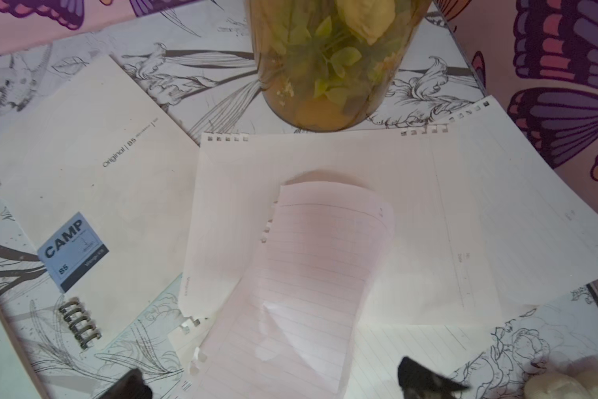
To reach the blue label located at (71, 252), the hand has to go left.
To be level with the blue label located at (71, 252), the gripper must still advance 16.6 centimeters.
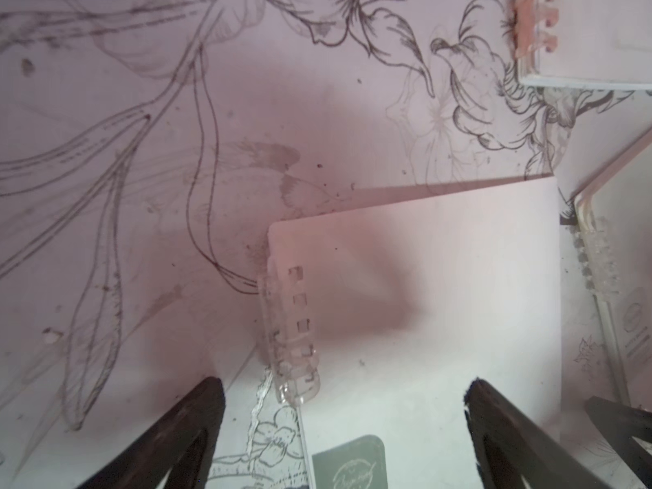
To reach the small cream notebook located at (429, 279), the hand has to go right.
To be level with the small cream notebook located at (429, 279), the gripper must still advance 4.2 centimeters.
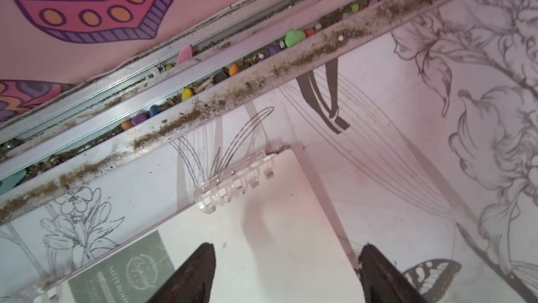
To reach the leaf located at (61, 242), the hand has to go left.
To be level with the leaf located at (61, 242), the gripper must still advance 2.3 centimeters.
